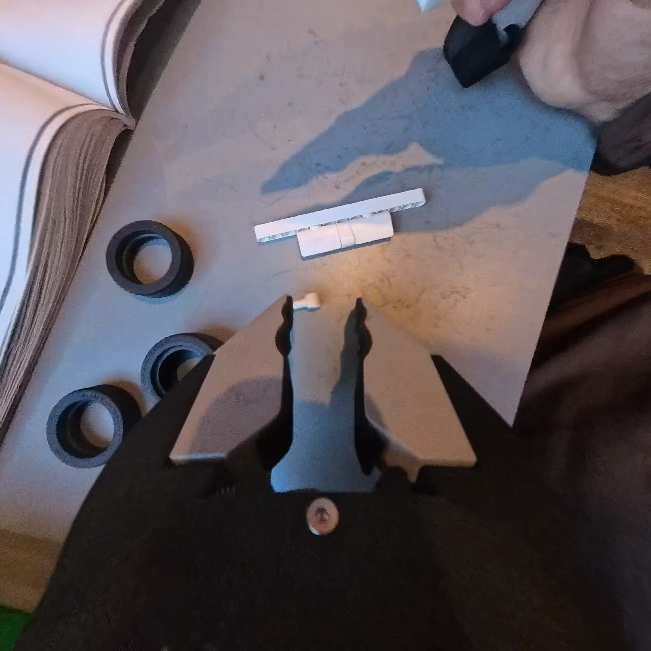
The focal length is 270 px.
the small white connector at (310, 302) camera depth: 15.7 centimeters.
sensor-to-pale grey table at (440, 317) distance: 16.6 centimeters.
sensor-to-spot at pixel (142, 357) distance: 16.2 centimeters.
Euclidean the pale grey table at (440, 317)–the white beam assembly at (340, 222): 8.3 centimeters.
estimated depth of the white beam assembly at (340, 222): 16.2 centimeters.
